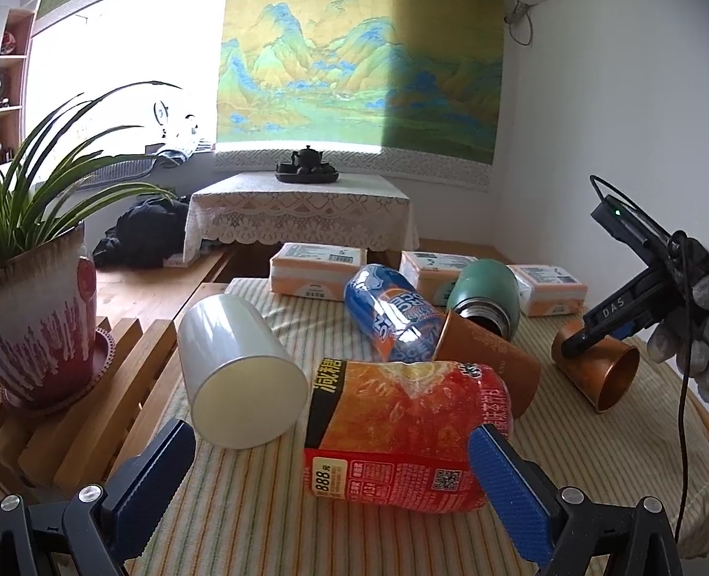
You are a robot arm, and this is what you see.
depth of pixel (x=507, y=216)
about 168.8 cm
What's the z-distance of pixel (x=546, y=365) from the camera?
about 31.3 cm
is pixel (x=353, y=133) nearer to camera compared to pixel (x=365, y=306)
no
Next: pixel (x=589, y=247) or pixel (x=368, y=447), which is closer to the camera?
pixel (x=368, y=447)
